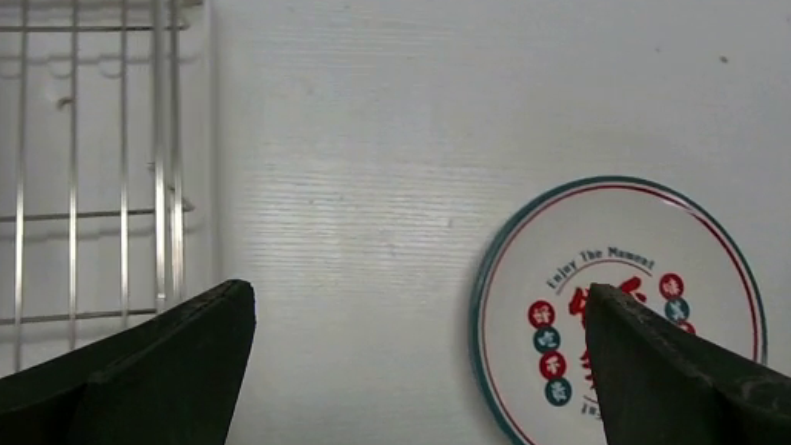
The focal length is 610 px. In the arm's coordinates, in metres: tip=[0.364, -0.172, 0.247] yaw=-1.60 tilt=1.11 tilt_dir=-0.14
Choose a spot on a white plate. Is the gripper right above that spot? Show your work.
White plate: pixel (628, 234)
Spot straight below the gripper: (350, 331)
Error right in the image ≈ 0.182 m
Error up in the image ≈ 0.066 m
Image right, in the arm's axes = (cos(yaw), sin(yaw)) = (cos(-1.60), sin(-1.60)) = (-0.029, -1.000)
Image up, in the arm's axes = (-sin(yaw), cos(yaw)) = (1.000, -0.029)
Move = error right · image right + error up · image up = 0.182 · (-0.029, -1.000) + 0.066 · (1.000, -0.029) = (0.061, -0.184) m
Goal = tip + move = (0.364, -0.172) + (0.061, -0.184) = (0.425, -0.356) m
Distance to move = √(0.061² + (-0.184)²) = 0.194 m
Lined up (within 0.02 m)? 0.194 ≥ 0.02, so no
